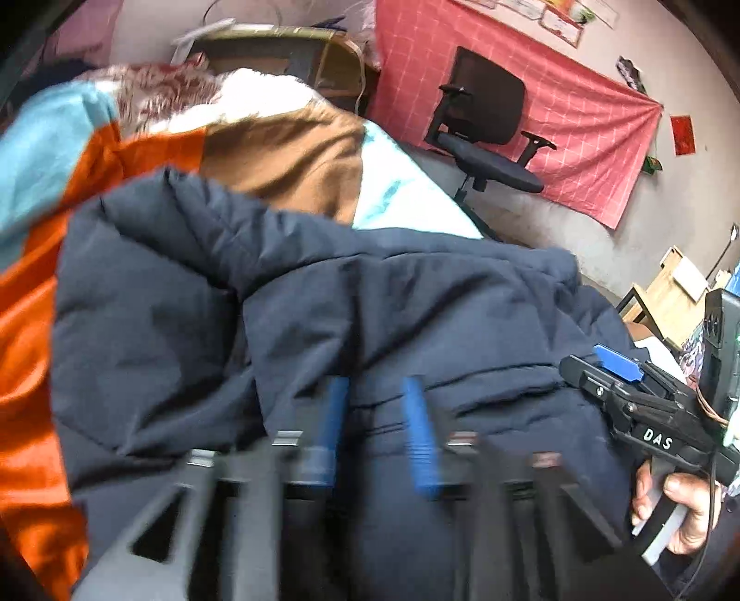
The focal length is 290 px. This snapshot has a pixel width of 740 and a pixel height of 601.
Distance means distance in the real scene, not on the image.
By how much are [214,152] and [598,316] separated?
1.386ft

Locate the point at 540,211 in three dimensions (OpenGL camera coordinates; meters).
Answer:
(1.099, 0.645, -1.534)

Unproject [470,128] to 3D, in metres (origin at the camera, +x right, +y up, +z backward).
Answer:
(0.487, 0.904, -1.136)

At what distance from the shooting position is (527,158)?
1.110 metres

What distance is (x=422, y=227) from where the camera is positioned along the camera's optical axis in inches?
9.30

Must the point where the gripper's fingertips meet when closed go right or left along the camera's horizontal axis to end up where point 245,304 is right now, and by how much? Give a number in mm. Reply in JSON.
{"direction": "left", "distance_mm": 59}

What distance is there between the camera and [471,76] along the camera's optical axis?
922 millimetres

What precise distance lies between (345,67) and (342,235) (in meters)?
0.716

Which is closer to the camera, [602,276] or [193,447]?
[193,447]

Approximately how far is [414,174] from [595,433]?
272mm

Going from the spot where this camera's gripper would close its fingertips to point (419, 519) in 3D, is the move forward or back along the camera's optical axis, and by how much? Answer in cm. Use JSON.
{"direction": "back", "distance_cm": 4.9}

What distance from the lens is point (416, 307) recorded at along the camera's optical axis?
0.436ft

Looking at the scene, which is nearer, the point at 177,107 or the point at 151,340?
the point at 151,340

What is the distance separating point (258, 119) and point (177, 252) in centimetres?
18.9

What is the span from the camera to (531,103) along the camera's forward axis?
1055 millimetres

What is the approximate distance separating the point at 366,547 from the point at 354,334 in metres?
0.088

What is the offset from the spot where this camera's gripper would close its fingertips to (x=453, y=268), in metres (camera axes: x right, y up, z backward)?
(0.042, 0.057, -0.010)

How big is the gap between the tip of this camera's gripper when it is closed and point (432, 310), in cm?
4.6

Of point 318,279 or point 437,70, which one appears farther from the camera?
point 437,70

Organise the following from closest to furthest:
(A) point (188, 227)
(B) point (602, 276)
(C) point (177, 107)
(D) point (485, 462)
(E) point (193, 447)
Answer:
1. (D) point (485, 462)
2. (E) point (193, 447)
3. (A) point (188, 227)
4. (C) point (177, 107)
5. (B) point (602, 276)

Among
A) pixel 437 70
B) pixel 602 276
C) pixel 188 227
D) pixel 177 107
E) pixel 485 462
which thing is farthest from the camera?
pixel 602 276

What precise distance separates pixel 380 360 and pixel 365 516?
0.220 ft

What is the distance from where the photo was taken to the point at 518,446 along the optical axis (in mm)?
102

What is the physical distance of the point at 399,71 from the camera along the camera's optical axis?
1.056m

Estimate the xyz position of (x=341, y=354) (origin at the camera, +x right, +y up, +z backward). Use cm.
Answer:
(-1.2, -1.8, -11.7)

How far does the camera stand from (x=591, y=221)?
4.835 feet

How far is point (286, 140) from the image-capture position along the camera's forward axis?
0.759 feet
